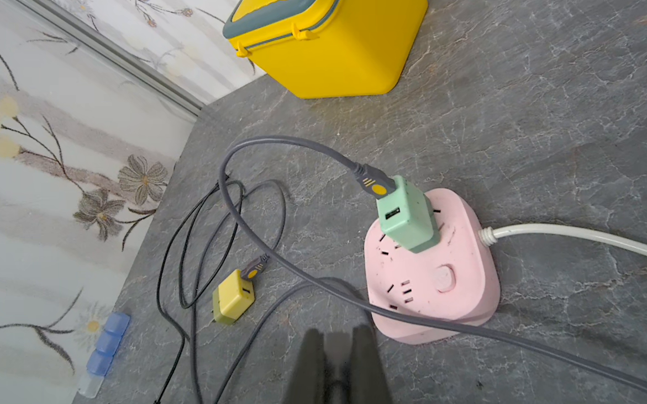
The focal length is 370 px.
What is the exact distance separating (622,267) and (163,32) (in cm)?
80.4

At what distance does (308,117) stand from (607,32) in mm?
365

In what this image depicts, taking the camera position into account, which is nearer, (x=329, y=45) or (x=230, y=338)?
(x=329, y=45)

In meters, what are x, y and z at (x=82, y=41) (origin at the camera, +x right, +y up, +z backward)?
(-0.508, 0.319, -0.760)

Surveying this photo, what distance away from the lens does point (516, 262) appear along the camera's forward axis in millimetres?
274

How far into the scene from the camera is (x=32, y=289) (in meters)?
0.717

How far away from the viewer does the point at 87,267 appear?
0.777 m

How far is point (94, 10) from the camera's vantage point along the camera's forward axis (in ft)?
2.354

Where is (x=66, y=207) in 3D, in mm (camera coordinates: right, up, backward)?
(-503, -5, -753)

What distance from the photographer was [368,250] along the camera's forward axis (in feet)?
1.089

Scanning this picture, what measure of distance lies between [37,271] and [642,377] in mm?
861

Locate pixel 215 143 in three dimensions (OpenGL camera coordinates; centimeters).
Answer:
(-21.8, 11.4, -75.3)

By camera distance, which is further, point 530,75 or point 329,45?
point 329,45

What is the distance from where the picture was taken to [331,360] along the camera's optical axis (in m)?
0.089

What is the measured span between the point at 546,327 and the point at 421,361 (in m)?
0.092

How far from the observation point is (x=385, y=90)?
431 millimetres

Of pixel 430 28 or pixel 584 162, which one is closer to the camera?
pixel 584 162

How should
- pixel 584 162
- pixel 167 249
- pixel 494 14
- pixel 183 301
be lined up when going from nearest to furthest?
pixel 584 162, pixel 494 14, pixel 183 301, pixel 167 249

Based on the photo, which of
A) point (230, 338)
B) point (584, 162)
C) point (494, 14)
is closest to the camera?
point (584, 162)

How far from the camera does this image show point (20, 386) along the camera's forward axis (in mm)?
704

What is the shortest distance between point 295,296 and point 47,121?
649 mm

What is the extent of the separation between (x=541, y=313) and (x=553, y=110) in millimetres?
148

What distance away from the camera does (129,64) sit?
2.690ft
